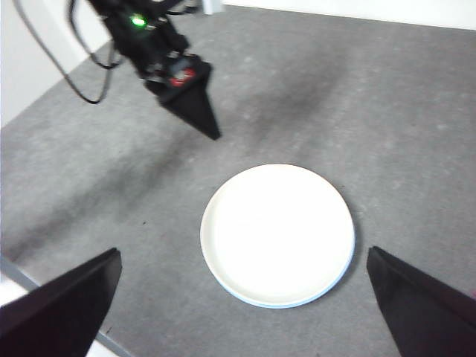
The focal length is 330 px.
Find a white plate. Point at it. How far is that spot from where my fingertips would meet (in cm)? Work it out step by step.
Where the fingertips would meet: at (246, 257), depth ~ 12.3 cm
White plate: at (278, 237), depth ~ 47.2 cm
Ahead = object depth - fingertip depth = 47.2 - 12.3 = 34.9 cm
Right of the fingertips ~ 4.8 cm
Down from the fingertips ~ 5.5 cm
Total distance = sqrt(ahead**2 + right**2 + down**2) = sqrt(34.9**2 + 4.8**2 + 5.5**2) = 35.7 cm
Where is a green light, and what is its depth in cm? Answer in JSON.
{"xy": [137, 20], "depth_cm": 33.2}
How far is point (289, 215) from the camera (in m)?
0.49
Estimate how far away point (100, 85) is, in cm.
78.6
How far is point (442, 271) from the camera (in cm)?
41.1
